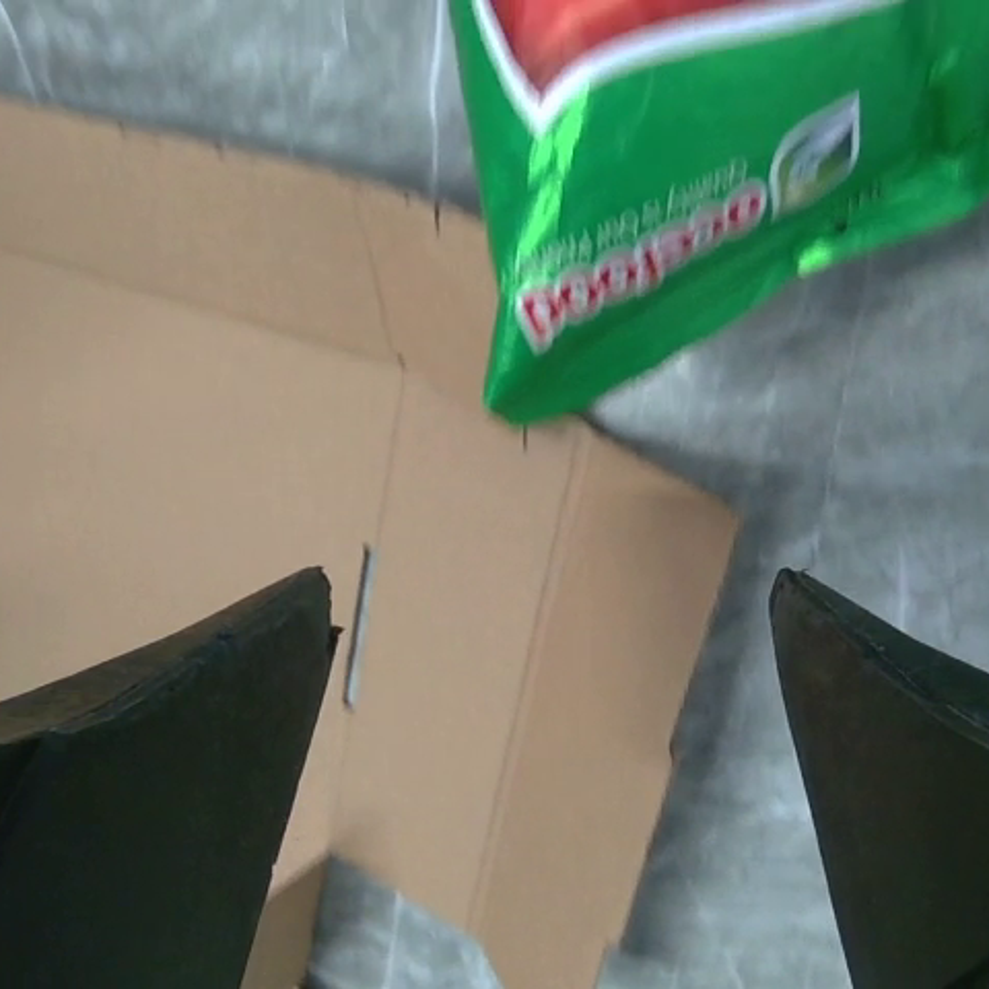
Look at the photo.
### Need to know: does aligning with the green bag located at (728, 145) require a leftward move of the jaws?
No

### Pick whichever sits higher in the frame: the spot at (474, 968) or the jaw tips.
The jaw tips.

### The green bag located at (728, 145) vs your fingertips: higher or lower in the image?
Higher.

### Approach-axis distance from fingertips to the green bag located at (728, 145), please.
Roughly 0.034m.

